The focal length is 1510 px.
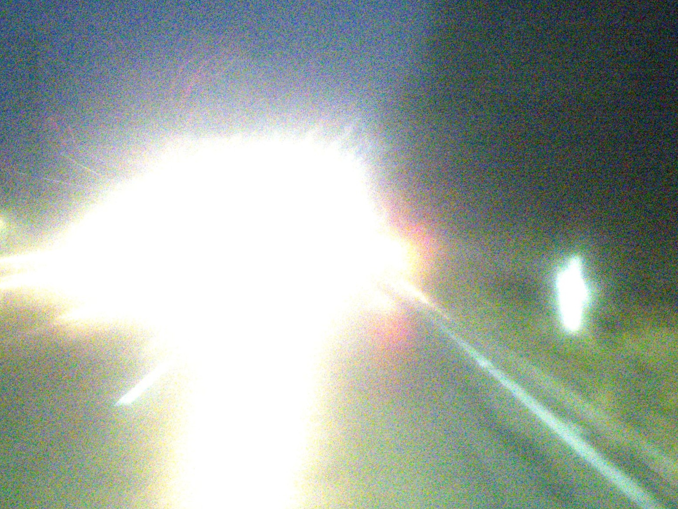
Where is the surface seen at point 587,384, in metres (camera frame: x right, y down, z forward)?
(2.14, 1.11, 13.01)

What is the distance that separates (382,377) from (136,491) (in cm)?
647

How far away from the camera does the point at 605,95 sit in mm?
36360

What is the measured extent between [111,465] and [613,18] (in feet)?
83.6

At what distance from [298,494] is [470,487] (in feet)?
3.33

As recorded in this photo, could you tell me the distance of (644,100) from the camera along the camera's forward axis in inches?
1429

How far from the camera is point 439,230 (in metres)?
29.8

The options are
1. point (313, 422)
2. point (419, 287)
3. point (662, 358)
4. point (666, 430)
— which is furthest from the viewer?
point (419, 287)

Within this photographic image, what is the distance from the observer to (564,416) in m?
11.8

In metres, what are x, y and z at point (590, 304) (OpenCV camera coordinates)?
(2.75, 0.54, 16.49)

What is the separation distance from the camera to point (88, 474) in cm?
911

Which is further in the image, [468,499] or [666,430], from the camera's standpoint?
[666,430]

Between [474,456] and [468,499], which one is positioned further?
[474,456]

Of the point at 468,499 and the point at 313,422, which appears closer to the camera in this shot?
the point at 468,499

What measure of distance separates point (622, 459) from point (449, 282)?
19.9m

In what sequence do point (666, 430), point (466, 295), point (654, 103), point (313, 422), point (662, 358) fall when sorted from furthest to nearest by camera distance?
point (654, 103) → point (466, 295) → point (662, 358) → point (313, 422) → point (666, 430)

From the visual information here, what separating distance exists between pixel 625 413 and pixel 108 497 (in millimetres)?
4232

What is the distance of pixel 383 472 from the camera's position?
9383 mm

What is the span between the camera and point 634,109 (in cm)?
3679

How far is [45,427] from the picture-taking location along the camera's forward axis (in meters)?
11.2

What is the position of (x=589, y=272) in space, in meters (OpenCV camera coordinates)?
(2.74, 0.20, 16.55)

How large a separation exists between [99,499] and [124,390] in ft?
17.4

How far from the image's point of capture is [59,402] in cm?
1288
